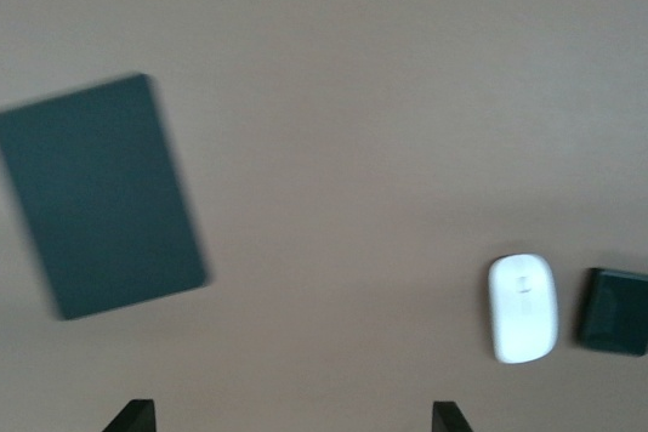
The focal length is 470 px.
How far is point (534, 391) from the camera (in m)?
0.493
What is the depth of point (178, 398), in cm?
48.4
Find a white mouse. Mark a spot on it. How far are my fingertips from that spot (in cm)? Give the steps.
Where the fingertips would meet: pixel (293, 426), depth ~ 16.4 cm
White mouse: pixel (522, 291), depth ~ 44.5 cm
Forward = object depth - fingertip depth = 44.5 - 16.4 = 28.1 cm
Right of the fingertips ~ 20.0 cm
Down from the fingertips ~ -2.2 cm
Total distance = sqrt(forward**2 + right**2 + down**2) = sqrt(28.1**2 + 20.0**2 + (-2.2)**2) = 34.6 cm
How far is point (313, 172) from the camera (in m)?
0.448
